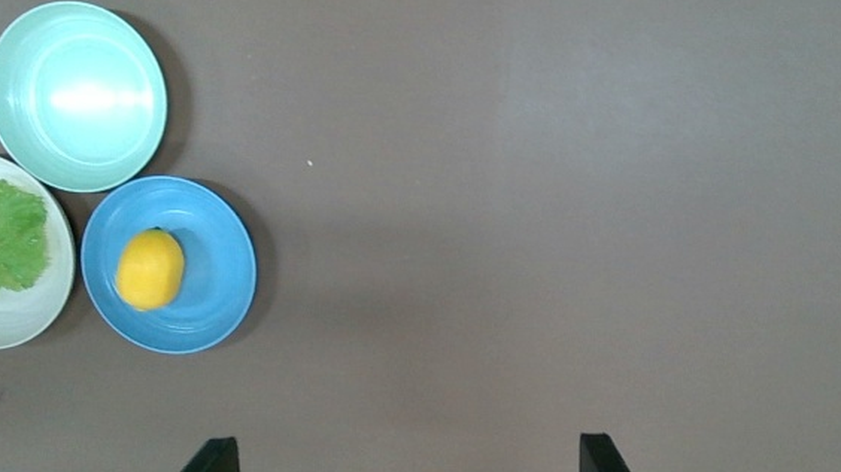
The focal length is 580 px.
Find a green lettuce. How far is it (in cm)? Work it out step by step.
Pixel: (5, 215)
Edges: (7, 182), (7, 288)
Size in pixels = 288 − 182 = 106 px
True size ≈ 12.1 cm
Depth = focal length × true size / size in pixels = 580 × 12.1 / 106 = 66.2 cm
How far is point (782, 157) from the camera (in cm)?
58.2
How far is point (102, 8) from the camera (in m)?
0.613
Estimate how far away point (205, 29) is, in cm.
60.8
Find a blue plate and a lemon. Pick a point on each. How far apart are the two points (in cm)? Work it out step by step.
Blue plate: at (210, 304), depth ≈ 64.6 cm
Lemon: at (151, 267), depth ≈ 58.8 cm
Offset across the image ≈ 5.9 cm
Depth offset = 64.6 − 58.8 = 5.8 cm
Total distance = √(offset across the image² + depth offset²) = √(5.9² + 5.8²) = 8.3 cm
